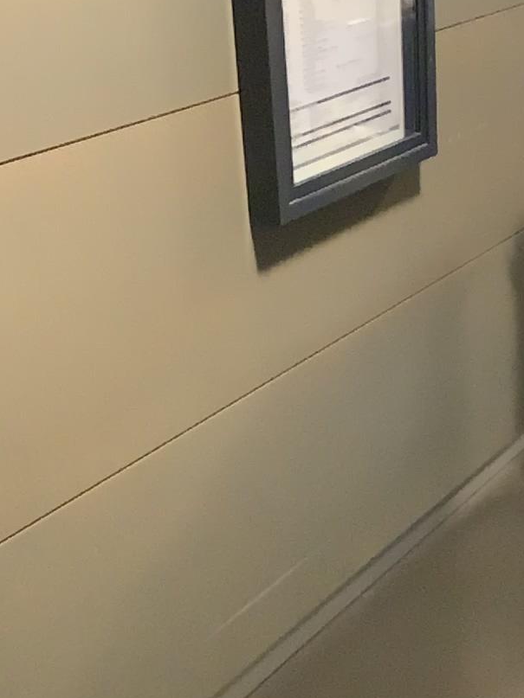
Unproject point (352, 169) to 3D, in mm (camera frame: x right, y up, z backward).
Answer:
(164, 323, -2474)

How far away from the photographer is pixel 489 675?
2.52 meters

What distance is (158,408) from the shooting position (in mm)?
2181

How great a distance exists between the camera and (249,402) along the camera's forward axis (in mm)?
2378

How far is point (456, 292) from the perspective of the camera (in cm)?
293

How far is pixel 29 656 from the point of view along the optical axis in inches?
79.3

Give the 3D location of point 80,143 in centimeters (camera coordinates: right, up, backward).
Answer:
(-25, 29, -194)

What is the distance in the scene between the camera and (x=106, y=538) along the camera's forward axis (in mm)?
2110

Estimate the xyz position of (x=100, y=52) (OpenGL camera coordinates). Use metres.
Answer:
(-0.22, 0.41, -1.93)

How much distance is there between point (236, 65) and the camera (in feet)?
7.15

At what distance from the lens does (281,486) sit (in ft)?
8.24

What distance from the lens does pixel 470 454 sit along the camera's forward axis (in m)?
3.11
